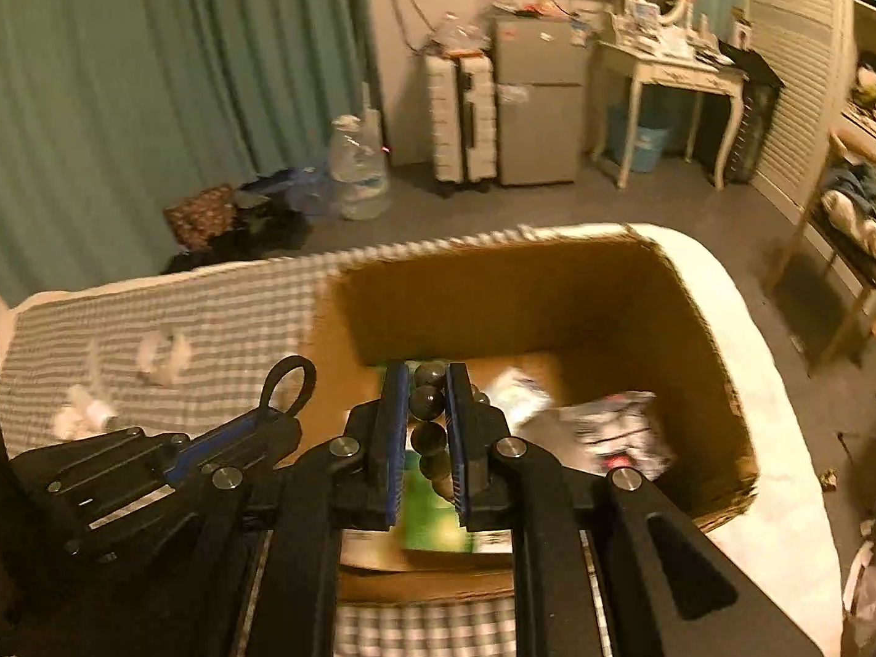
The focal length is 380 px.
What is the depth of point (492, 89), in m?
1.394
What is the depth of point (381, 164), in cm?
154.8
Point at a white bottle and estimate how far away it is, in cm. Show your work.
Location: (358, 168)
Opposite edges: (329, 171), (385, 162)
Size in the image = √((385 - 329)² + (171 - 162)²) = 57 px
True size ≈ 23.4 cm
Depth = focal length × true size / size in the image = 380 × 23.4 / 57 = 156.0 cm
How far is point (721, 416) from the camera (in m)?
0.178
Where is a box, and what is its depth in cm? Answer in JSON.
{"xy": [595, 316], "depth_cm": 32.3}
